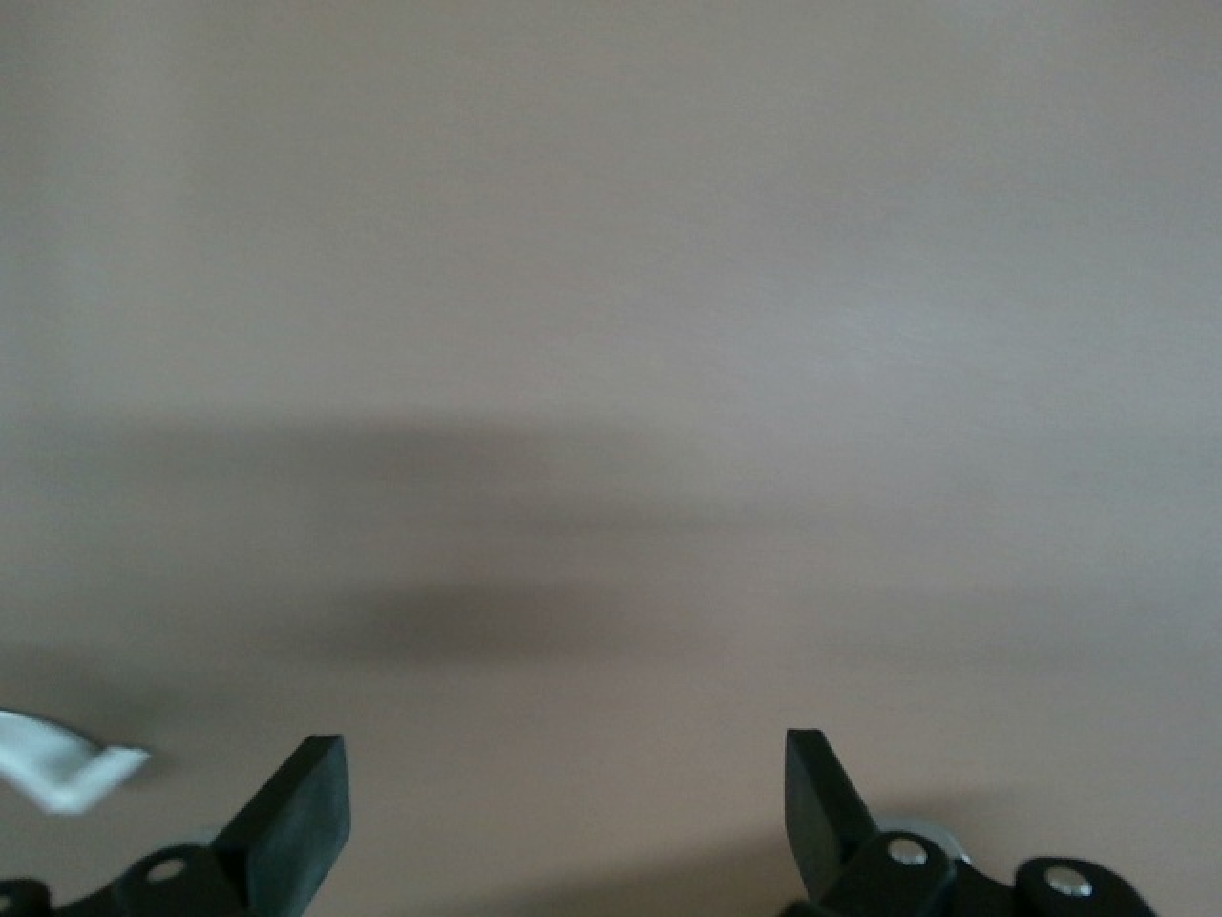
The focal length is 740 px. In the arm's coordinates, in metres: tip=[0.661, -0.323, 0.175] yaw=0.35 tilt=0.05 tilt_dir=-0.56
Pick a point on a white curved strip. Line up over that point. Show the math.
White curved strip: pixel (65, 772)
Going straight down, the gripper lands at: (582, 550)
Offset right in the image ~ -0.241 m
Offset up in the image ~ -0.095 m
Image right, in the arm's axes = (cos(yaw), sin(yaw)) = (cos(0.35), sin(0.35)) = (0.939, 0.343)
Image up, in the arm's axes = (-sin(yaw), cos(yaw)) = (-0.343, 0.939)
Move = offset right * image right + offset up * image up = -0.241 * (0.939, 0.343) + (-0.095) * (-0.343, 0.939) = (-0.194, -0.172) m
Goal = tip + move = (0.661, -0.323) + (-0.194, -0.172) = (0.467, -0.495) m
Length of the move = sqrt((-0.194)**2 + (-0.172)**2) = 0.259 m
Lined up already (within 0.02 m)? 0.259 >= 0.02, so no
